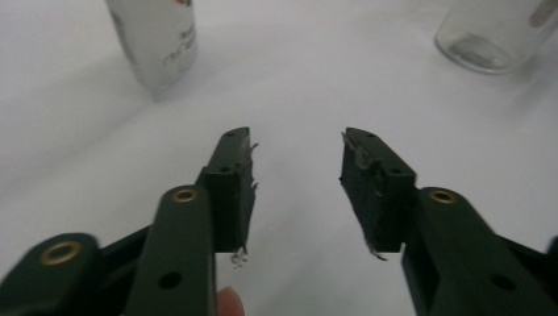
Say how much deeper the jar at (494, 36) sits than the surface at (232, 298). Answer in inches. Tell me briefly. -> By about 4.1 inches.
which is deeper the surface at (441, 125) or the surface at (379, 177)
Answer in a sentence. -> The surface at (441, 125) is the more distant one.
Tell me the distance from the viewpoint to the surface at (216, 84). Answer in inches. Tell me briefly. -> Depth: 8.0 inches.
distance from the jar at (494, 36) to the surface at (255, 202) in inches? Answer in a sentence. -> I get 9.2 inches.
